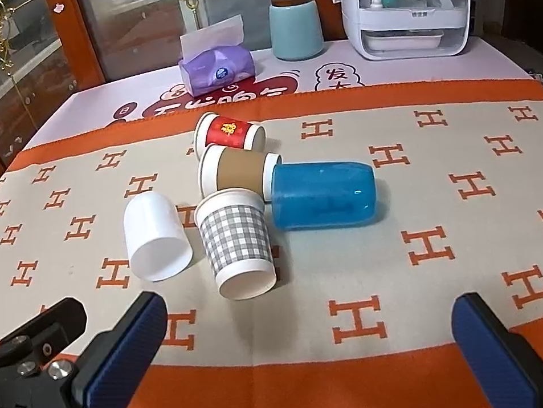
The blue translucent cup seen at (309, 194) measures 0.066 meters across.
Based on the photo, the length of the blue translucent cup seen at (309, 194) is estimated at 0.101 meters.
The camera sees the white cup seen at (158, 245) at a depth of 0.312 meters.
